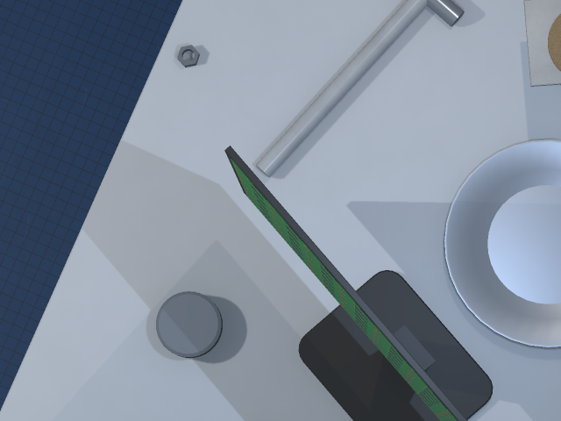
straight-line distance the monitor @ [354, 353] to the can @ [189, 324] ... 0.2 metres
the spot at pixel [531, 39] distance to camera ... 2.4 metres
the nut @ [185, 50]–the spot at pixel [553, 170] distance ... 0.5 metres
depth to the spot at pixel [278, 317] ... 2.5 metres
